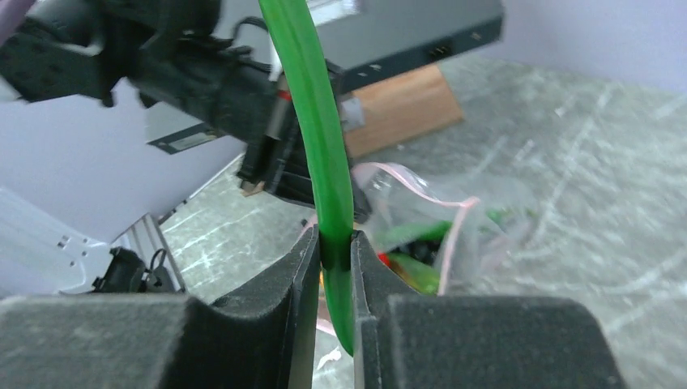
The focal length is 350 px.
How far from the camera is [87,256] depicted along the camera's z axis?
46.2 cm

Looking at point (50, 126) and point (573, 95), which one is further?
point (50, 126)

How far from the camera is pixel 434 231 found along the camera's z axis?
44.0 cm

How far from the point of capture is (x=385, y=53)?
1.248 feet

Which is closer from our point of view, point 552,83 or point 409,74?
point 552,83

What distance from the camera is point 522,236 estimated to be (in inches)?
17.17

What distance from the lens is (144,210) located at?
0.795 meters

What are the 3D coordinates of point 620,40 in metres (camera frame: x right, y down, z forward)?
(0.385, -0.216, 0.495)

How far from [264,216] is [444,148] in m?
0.340

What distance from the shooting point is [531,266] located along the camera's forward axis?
41.0cm

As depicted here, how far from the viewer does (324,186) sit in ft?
0.407

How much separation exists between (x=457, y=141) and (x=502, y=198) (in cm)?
13.9

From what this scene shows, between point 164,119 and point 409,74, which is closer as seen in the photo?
point 164,119

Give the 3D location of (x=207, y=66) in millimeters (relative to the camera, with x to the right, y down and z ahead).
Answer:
(-96, -86, 237)

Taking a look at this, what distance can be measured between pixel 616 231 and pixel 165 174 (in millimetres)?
824

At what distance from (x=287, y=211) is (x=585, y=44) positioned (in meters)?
0.549

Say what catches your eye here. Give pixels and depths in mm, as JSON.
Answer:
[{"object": "long green toy vegetable", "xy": [312, 105], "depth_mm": 111}]

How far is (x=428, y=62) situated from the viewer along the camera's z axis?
40.0 cm
